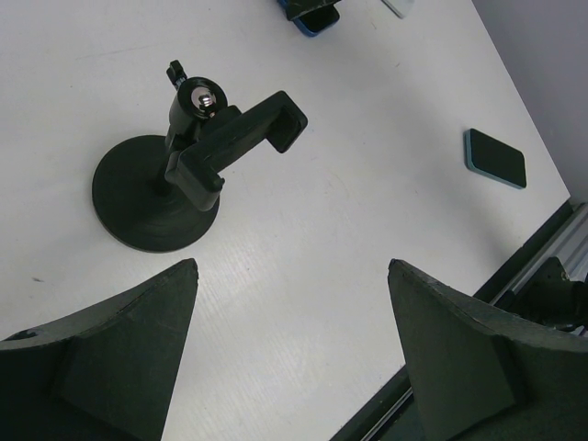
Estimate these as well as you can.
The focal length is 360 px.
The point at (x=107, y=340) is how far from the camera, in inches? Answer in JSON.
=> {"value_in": 3.2}
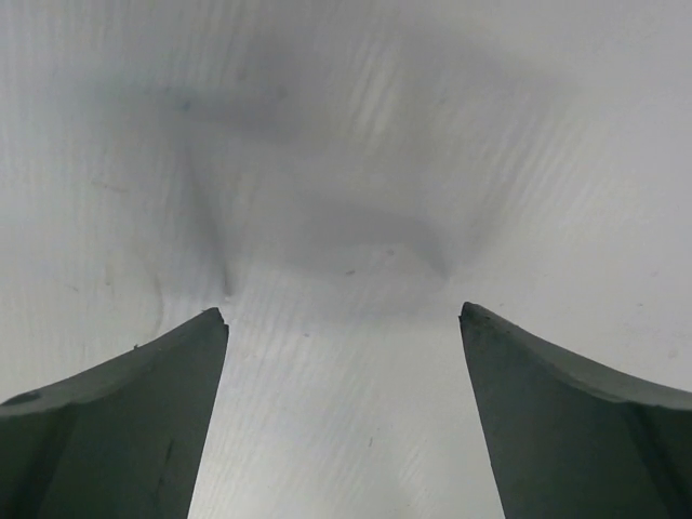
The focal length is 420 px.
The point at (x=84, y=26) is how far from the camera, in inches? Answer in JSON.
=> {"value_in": 4.3}
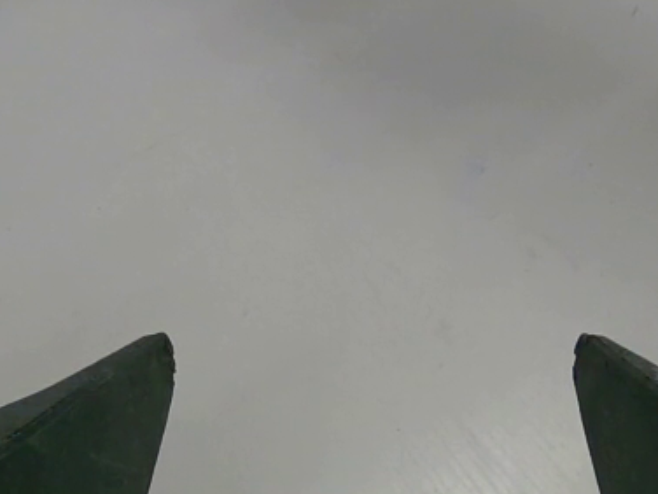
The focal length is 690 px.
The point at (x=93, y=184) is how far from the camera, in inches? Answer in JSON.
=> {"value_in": 18.0}
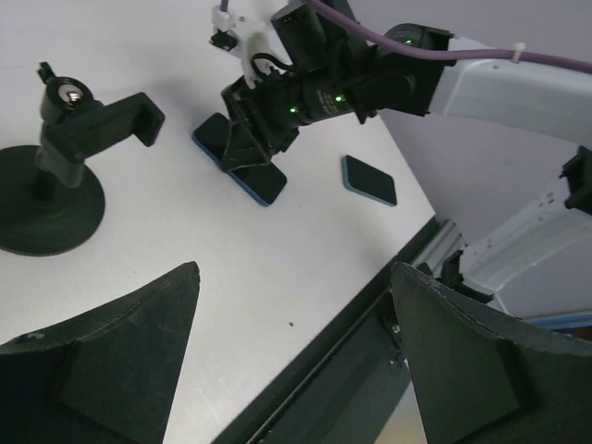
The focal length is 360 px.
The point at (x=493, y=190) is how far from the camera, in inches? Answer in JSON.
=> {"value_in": 30.8}
